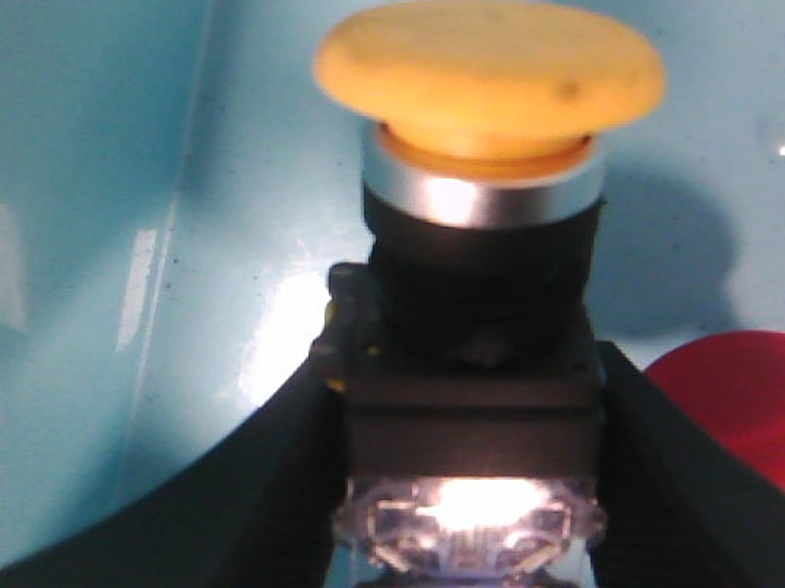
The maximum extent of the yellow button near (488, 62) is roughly 0.037 metres.
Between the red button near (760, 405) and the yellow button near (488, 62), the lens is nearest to the yellow button.
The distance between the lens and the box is 0.124 metres.
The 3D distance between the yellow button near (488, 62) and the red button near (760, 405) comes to 0.077 metres.
